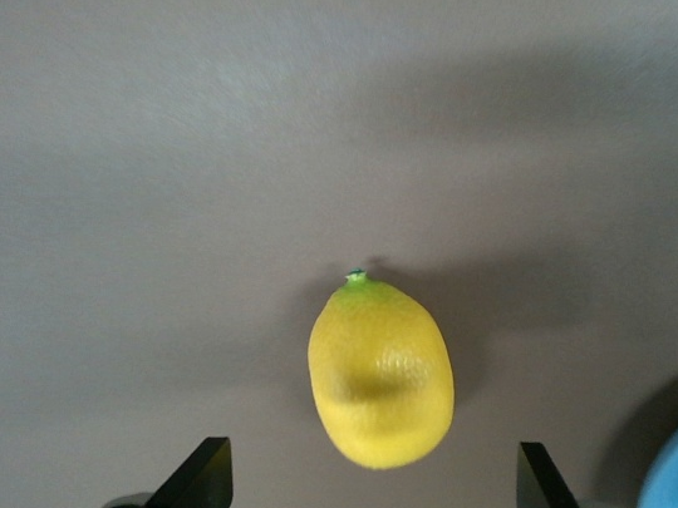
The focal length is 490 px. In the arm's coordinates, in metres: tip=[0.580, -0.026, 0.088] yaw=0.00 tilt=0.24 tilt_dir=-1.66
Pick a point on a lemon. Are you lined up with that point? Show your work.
Lemon: pixel (381, 370)
Spot straight below the gripper: (381, 412)
Gap right in the picture ≈ 0.001 m
Gap up in the picture ≈ 0.017 m
Picture right, in the arm's axes = (cos(yaw), sin(yaw)) = (cos(0.00), sin(0.00)) = (1.000, 0.000)
Picture up, in the arm's axes = (-sin(yaw), cos(yaw)) = (0.000, 1.000)
Move = gap right * picture right + gap up * picture up = 0.001 * (1.000, 0.000) + 0.017 * (0.000, 1.000) = (0.001, 0.017) m
Goal = tip + move = (0.580, -0.026) + (0.001, 0.017) = (0.581, -0.009) m
Length of the move = sqrt(0.001^2 + 0.017^2) = 0.017 m
Lined up (within 0.02 m)? 0.017 < 0.02, so yes
